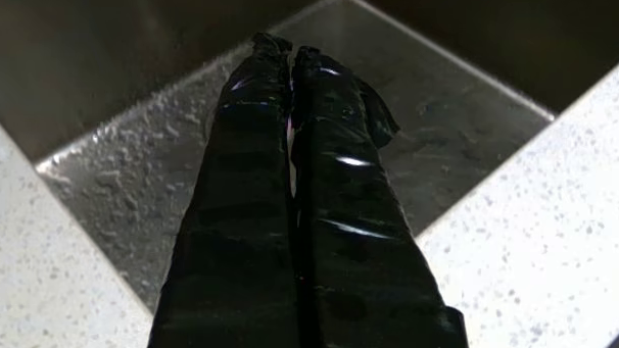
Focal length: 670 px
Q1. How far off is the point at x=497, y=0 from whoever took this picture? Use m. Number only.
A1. 0.69

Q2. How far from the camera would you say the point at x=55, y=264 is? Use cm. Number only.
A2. 34

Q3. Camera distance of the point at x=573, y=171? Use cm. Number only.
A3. 39

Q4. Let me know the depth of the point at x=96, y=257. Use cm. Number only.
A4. 35

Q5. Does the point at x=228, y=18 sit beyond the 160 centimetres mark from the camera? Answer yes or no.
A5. No

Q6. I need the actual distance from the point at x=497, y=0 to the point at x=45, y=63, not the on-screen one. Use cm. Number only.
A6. 45

